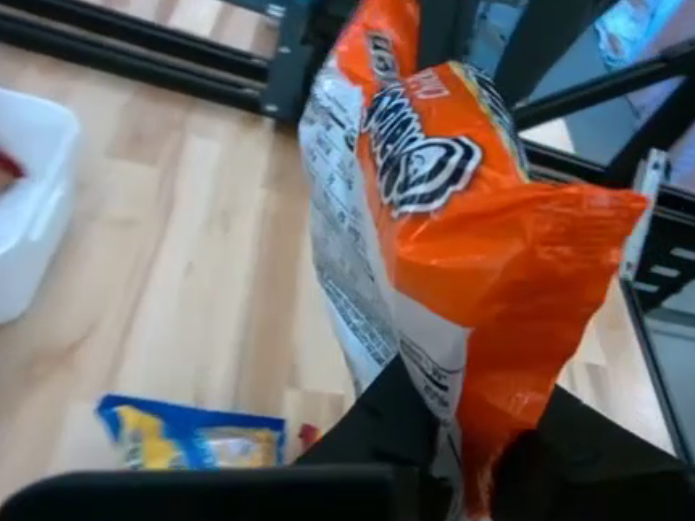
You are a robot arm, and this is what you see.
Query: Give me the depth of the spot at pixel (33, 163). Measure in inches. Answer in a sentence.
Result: The spot at pixel (33, 163) sits 16.3 inches from the camera.
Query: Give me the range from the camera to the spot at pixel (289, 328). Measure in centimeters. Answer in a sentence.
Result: From where the picture was taken, the spot at pixel (289, 328) is about 42.0 centimeters away.
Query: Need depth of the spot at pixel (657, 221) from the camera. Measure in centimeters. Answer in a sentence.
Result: The spot at pixel (657, 221) sits 64.6 centimeters from the camera.
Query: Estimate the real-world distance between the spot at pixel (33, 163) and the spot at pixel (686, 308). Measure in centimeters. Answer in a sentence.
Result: Measured point to point, the spot at pixel (33, 163) and the spot at pixel (686, 308) are 216.3 centimeters apart.
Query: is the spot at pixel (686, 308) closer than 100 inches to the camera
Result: yes
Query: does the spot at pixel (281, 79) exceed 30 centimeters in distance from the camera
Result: yes
